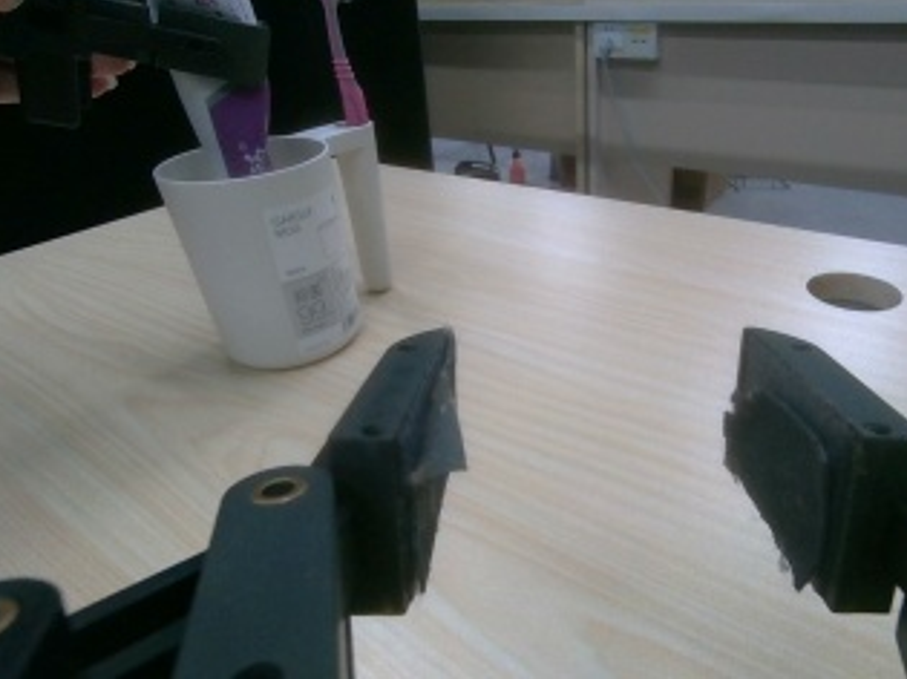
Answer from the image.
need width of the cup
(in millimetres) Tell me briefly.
It's about 73 mm across.

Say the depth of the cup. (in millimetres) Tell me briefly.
277 mm, roughly.

